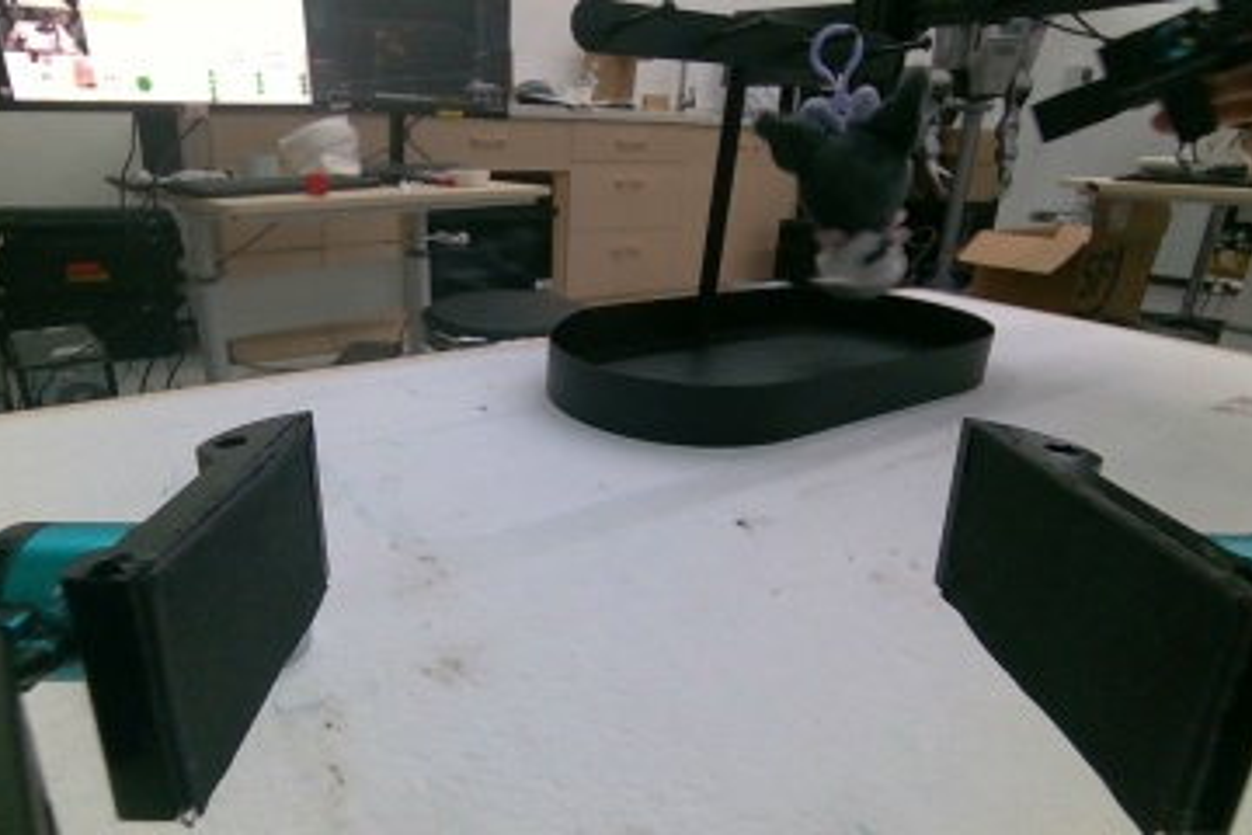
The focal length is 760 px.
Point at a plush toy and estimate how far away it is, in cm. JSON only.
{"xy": [846, 144], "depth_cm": 42.4}
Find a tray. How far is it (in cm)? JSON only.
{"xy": [693, 356], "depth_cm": 48.0}
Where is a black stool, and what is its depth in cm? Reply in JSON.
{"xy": [481, 318], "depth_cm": 132.9}
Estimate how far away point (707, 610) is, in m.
0.226
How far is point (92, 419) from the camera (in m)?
0.353
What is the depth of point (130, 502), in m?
0.277
